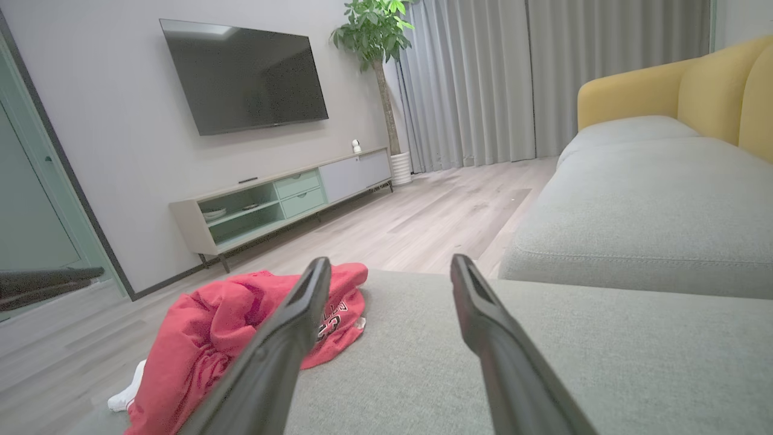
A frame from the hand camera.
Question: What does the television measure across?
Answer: The physical width of the television comes out to 2.4ft.

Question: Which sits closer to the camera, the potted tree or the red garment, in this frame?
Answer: Of the red garment and the potted tree, the one nearer the lens is the red garment.

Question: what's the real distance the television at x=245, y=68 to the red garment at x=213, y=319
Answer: distance from the television at x=245, y=68 to the red garment at x=213, y=319 is roughly 8.3ft

